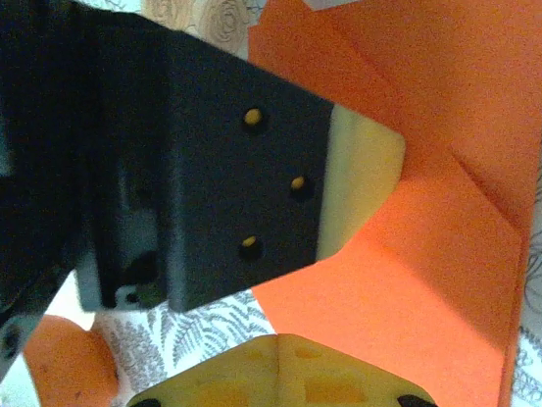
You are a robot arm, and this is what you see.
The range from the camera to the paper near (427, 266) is 109 millimetres.
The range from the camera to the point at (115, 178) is 78 millimetres.
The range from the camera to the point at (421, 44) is 101 millimetres.
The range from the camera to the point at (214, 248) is 80 millimetres.
